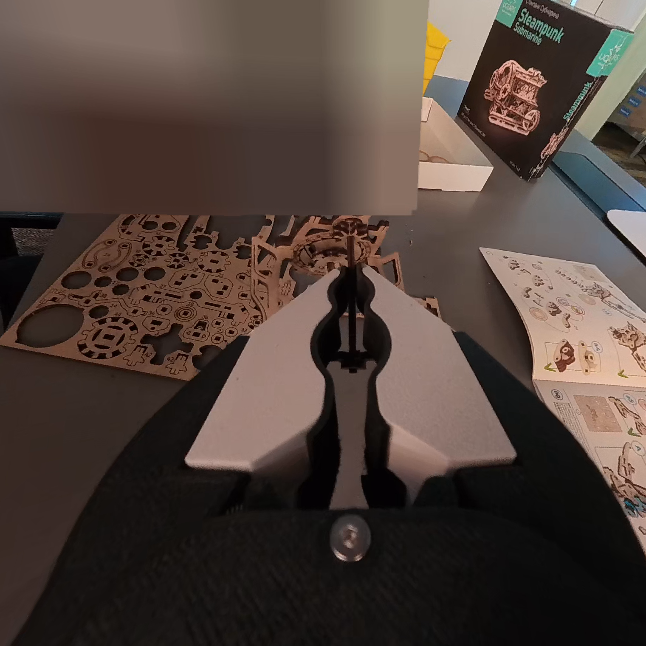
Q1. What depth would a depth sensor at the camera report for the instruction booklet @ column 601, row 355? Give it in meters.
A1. 0.252

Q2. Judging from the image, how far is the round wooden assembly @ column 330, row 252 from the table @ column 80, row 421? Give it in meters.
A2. 0.156

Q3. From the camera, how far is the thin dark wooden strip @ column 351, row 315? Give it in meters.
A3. 0.138

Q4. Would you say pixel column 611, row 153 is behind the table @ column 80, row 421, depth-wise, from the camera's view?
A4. yes

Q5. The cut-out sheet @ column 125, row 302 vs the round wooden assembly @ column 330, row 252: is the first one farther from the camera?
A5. yes

